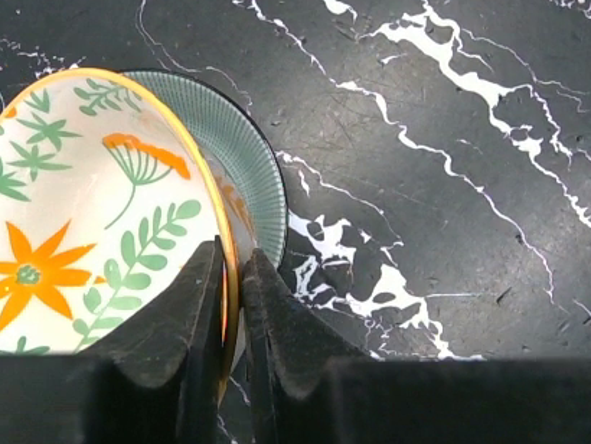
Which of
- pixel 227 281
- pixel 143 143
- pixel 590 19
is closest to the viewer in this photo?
pixel 227 281

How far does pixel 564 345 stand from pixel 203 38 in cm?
21.3

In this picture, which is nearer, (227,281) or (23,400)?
(23,400)

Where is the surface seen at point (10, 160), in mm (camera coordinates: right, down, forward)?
(-94, -20, 178)

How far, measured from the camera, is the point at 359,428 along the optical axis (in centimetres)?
3.3

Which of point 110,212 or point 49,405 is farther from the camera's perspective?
point 110,212

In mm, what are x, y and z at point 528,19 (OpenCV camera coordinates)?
(104, -91, 257)

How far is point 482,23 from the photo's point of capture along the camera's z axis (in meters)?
0.26

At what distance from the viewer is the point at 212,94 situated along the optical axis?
8.41 inches

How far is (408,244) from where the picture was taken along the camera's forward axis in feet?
0.86

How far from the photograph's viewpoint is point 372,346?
0.866 feet

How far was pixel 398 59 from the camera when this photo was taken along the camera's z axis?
0.851 feet

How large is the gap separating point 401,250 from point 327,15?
11.3 centimetres

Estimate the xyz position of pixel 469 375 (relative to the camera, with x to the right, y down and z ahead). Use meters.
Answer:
(0.010, 0.009, 0.035)

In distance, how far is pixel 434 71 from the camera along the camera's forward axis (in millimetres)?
259

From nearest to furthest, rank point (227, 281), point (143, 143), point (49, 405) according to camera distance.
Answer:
point (49, 405)
point (227, 281)
point (143, 143)

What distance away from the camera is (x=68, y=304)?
18.9cm

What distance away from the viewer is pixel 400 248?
262 mm

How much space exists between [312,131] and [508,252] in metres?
0.10

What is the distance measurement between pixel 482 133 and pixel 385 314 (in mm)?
92

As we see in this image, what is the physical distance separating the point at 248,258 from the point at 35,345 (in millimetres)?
93

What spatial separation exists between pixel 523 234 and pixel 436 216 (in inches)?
1.51
